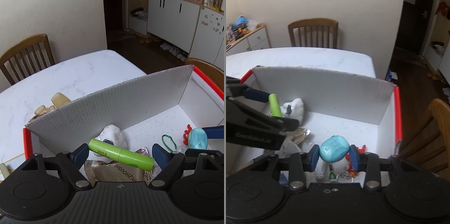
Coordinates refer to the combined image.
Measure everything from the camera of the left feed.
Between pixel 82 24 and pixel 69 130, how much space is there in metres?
1.063

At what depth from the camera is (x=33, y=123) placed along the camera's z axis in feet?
0.441

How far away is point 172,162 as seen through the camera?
79 mm

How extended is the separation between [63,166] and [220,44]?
1792mm

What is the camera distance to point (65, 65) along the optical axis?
1.306ft

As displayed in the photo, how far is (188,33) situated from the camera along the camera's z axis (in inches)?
51.60

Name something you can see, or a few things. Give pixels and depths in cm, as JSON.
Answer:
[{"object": "white plush", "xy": [113, 134], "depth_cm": 19.3}, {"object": "green tube", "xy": [122, 154], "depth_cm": 13.4}, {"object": "white cardboard box", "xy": [122, 107], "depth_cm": 18.9}, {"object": "beige snack packet", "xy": [115, 172], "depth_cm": 16.3}]

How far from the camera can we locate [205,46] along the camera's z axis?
1.185 m

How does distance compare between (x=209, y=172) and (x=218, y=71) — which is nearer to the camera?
(x=209, y=172)

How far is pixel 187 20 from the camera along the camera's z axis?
120.5 cm

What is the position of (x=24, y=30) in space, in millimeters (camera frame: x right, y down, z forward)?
(-677, -626, 664)

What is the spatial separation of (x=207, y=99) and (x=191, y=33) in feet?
5.788

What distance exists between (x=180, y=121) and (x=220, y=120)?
90 millimetres

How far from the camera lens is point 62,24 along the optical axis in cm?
81.1

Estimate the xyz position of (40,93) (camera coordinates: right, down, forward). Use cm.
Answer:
(-20.4, -5.2, 32.5)

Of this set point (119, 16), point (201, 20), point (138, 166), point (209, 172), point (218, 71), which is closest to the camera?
point (209, 172)

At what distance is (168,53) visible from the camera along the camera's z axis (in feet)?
6.069
